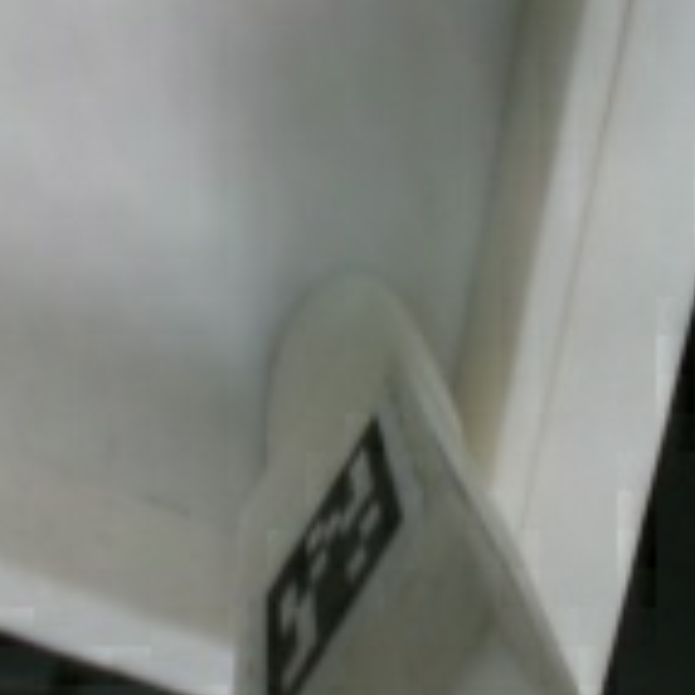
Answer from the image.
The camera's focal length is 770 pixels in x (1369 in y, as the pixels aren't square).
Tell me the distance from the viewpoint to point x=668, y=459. The camera is separated from point x=668, y=459 by 0.160 m.
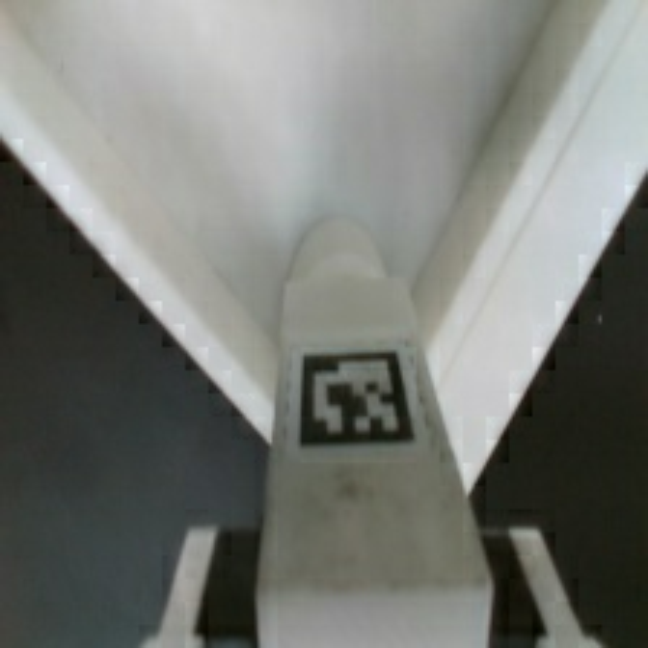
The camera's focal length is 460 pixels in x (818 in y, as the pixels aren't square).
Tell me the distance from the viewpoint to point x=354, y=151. The camera is separated from point x=354, y=151 by 0.139 m.
